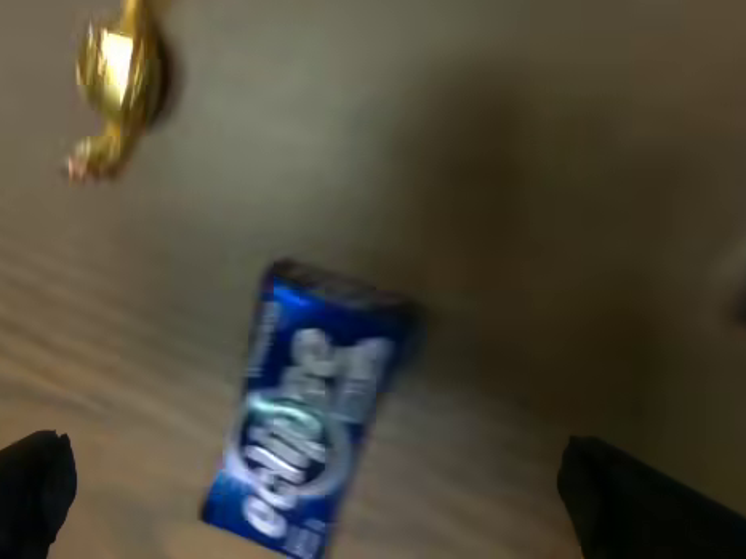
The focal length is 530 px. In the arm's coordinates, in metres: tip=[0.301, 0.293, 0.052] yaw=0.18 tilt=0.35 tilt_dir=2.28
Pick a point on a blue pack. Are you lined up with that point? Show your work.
Blue pack: at (333, 327)
Where the gripper would land: (359, 346)
Gap right in the image ≈ -0.007 m
Gap up in the image ≈ 0.005 m
Image right, in the arm's axes = (cos(yaw), sin(yaw)) = (cos(0.18), sin(0.18)) = (0.984, 0.179)
Image up, in the arm's axes = (-sin(yaw), cos(yaw)) = (-0.179, 0.984)
Move = gap right · image right + gap up · image up = -0.007 · (0.984, 0.179) + 0.005 · (-0.179, 0.984) = (-0.008, 0.004) m
Target = tip + move = (0.301, 0.293) + (-0.008, 0.004) = (0.293, 0.297) m
Length of the move = √((-0.008)² + 0.004²) = 0.009 m
Lined up (within 0.02 m)? 0.009 < 0.02, so yes
